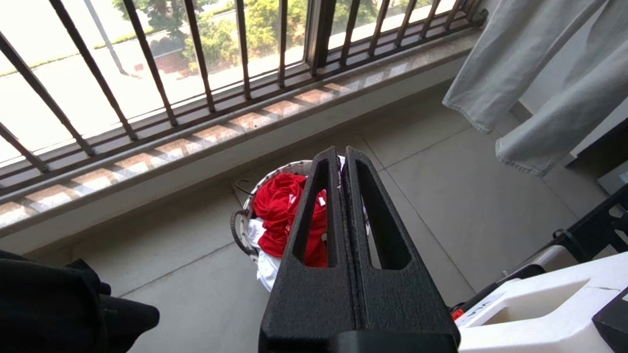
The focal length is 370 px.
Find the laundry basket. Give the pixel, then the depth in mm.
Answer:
(243, 229), 1039 mm

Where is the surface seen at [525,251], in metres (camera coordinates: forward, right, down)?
(1.470, 0.846, 0.301)

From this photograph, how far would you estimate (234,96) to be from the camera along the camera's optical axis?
125.5 cm

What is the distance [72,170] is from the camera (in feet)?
3.621

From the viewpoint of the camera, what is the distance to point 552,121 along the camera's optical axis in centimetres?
88.0

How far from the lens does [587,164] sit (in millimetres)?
1697

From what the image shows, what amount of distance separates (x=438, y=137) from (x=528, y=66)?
765 mm

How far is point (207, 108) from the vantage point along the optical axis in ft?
4.017

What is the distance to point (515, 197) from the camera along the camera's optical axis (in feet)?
5.181

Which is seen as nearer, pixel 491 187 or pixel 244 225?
pixel 244 225

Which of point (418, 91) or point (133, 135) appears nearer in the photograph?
point (133, 135)

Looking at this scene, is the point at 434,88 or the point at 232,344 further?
the point at 434,88

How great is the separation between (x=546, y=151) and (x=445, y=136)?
0.738 meters

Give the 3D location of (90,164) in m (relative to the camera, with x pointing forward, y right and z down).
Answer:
(1.116, -0.695, -0.038)

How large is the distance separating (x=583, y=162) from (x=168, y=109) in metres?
1.801

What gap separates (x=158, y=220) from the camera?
1.366 metres

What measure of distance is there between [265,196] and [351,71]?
2.159 feet

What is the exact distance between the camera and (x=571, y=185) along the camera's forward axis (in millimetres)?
1637
